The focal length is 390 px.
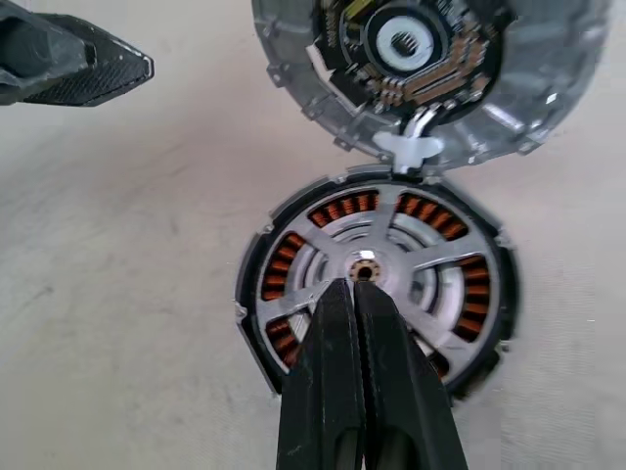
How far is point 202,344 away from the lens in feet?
0.510

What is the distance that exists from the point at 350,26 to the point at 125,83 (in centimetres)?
7.7

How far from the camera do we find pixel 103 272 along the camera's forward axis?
0.632ft

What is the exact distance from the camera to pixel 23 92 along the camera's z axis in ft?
0.392

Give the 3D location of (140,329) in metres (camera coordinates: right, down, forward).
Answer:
(-0.073, 0.042, 0.168)

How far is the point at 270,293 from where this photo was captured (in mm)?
133

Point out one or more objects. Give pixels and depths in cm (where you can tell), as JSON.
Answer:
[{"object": "spoked rotor", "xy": [390, 257]}, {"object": "lid", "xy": [430, 69], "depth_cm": 10.5}]

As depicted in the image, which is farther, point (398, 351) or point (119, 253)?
point (119, 253)

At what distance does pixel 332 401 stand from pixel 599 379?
9.7cm

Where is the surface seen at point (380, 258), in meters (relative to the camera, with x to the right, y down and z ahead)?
(0.021, 0.007, 0.110)

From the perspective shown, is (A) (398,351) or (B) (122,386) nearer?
(A) (398,351)

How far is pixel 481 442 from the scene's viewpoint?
11.2 centimetres

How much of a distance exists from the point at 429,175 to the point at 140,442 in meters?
0.143

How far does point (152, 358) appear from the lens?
15.8cm

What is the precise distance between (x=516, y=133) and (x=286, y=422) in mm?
93

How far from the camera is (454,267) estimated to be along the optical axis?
4.66 inches

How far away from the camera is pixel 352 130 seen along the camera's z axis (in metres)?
0.134

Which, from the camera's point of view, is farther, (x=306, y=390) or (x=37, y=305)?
(x=37, y=305)
